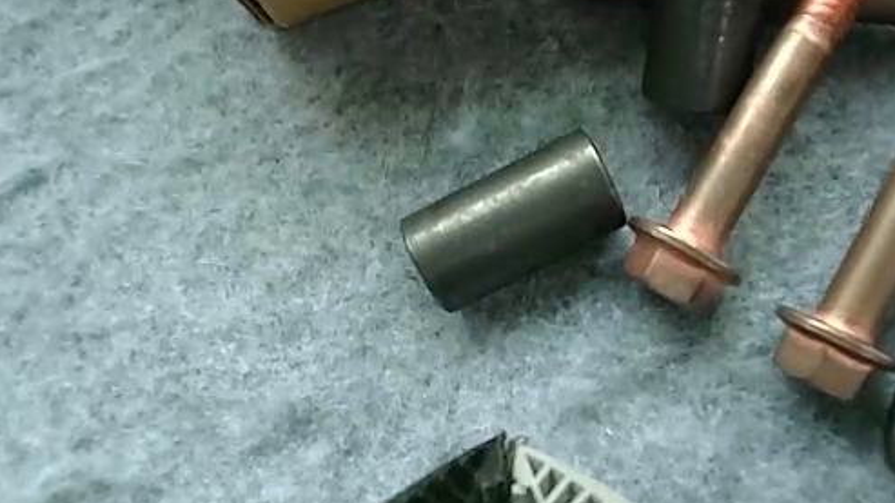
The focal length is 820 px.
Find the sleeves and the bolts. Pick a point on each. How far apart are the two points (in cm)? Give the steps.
Sleeves: pixel (511, 240), depth ≈ 13.0 cm
Bolts: pixel (767, 93), depth ≈ 12.7 cm
Gap in the image plane ≈ 4.5 cm
Depth gap = 13.0 − 12.7 = 0.3 cm
Total distance = √(gap in the image plane² + depth gap²) = √(4.5² + 0.3²) = 4.5 cm
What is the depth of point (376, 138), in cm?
15.1
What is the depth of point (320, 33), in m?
0.16
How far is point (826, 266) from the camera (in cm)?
13.8
